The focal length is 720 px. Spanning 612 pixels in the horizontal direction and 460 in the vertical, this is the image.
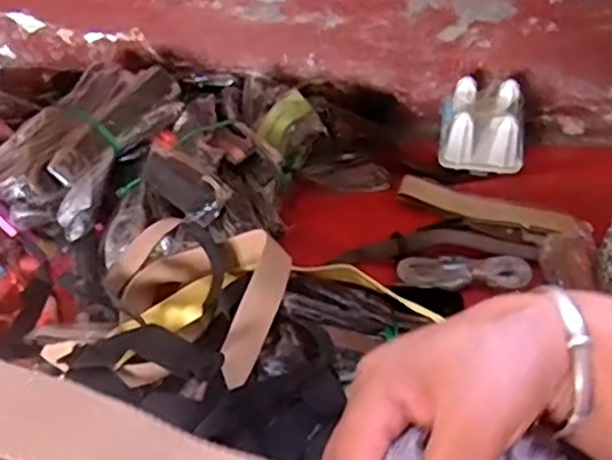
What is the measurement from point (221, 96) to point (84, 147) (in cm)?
24.1

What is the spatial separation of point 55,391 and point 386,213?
0.853 meters

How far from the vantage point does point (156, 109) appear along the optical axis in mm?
1067

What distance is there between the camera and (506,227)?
102.7cm

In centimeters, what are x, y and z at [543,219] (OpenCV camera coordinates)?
(34.1, -1.6, 102.6)

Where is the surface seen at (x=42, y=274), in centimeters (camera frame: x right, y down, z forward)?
(-34.2, 5.7, 94.0)

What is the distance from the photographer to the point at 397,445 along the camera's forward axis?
281 mm

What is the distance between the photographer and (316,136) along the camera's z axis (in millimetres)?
1084

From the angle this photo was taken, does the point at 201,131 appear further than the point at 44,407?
Yes

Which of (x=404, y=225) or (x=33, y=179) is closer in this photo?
(x=33, y=179)

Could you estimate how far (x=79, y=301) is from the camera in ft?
3.158

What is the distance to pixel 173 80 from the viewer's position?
1162mm

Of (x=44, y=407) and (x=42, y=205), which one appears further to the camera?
(x=42, y=205)

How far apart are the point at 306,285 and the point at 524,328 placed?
22.76 inches

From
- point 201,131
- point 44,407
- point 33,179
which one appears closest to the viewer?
point 44,407

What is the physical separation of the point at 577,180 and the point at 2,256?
0.847 metres

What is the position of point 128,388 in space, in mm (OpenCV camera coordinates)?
(-194, 173, 790)

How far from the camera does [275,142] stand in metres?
1.049

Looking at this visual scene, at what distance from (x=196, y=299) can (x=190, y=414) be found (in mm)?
192

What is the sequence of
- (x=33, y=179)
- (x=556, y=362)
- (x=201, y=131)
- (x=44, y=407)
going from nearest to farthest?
(x=44, y=407) < (x=556, y=362) < (x=33, y=179) < (x=201, y=131)

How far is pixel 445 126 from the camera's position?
1.098m

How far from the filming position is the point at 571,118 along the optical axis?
1127 millimetres

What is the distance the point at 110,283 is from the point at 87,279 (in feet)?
0.370
